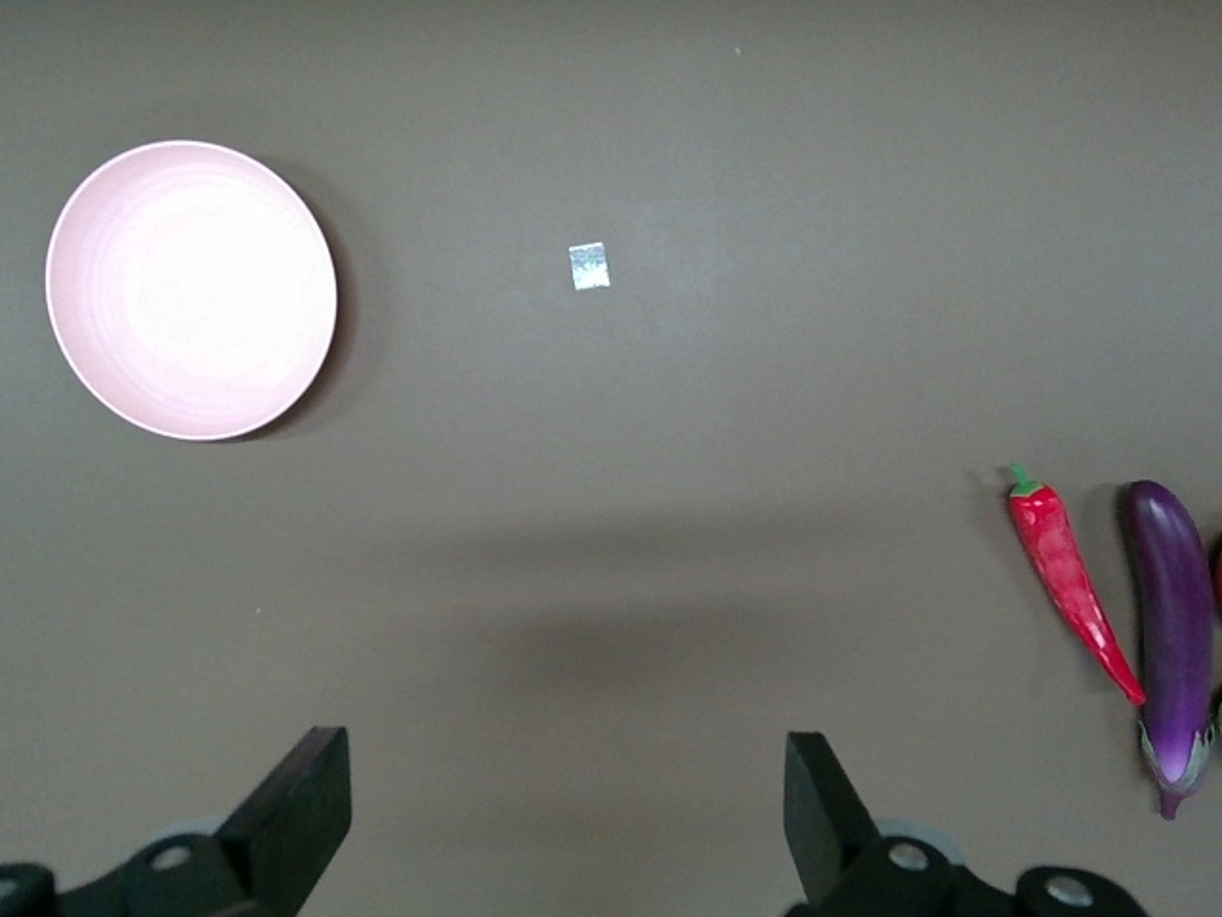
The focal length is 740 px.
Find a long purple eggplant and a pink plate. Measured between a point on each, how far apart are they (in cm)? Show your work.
Long purple eggplant: pixel (1165, 539), depth ~ 49.7 cm
Pink plate: pixel (188, 262), depth ~ 51.5 cm
Difference across the image ~ 70.0 cm
Depth difference = 51.5 - 49.7 = 1.8 cm
Total distance = sqrt(difference across the image**2 + depth difference**2) = sqrt(70.0**2 + 1.8**2) = 70.0 cm
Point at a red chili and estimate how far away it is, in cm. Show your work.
Pixel: (1037, 507)
Edge pixels: (1019, 467), (1106, 671)
Apparent size = sqrt((1106 - 1019)**2 + (671 - 467)**2) = 222 px
Actual size ~ 16.0 cm
Distance = focal length * actual size / apparent size = 740 * 16.0 / 222 = 53.3 cm
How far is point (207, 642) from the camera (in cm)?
55.6
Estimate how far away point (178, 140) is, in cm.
51.1
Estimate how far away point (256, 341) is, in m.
0.521
